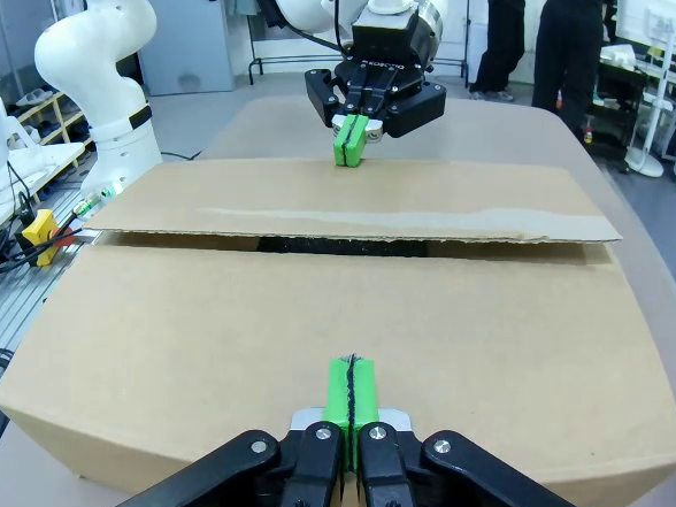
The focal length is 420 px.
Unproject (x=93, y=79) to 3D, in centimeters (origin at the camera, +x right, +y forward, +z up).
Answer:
(-37.3, 52.3, 27.1)

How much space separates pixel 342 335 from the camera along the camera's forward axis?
0.587ft

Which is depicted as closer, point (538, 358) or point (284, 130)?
point (538, 358)

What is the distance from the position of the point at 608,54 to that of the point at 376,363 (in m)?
2.831

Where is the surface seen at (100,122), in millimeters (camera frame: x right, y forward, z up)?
(-391, 587, 221)

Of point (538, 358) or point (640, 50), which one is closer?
point (538, 358)

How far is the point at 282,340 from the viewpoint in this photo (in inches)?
7.02

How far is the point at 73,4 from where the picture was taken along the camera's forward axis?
2424 millimetres

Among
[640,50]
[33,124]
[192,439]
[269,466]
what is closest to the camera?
[269,466]

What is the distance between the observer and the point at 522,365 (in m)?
0.161

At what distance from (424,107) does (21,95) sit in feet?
11.154

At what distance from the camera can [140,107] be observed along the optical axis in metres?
0.621

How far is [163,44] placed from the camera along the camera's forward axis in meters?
3.375

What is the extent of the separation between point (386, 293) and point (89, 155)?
3487 millimetres

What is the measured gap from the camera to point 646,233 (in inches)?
71.19

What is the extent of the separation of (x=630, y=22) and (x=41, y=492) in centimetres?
312.1

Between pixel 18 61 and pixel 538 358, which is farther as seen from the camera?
pixel 18 61

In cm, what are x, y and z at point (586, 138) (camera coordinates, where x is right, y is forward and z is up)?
(163.8, 232.9, 76.8)

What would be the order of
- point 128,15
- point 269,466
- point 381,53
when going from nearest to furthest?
point 269,466 → point 381,53 → point 128,15

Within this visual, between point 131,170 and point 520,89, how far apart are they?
12.209 ft

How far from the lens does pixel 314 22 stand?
0.433 metres

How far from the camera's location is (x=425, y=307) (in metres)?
0.189

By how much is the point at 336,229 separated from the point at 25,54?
3471 mm
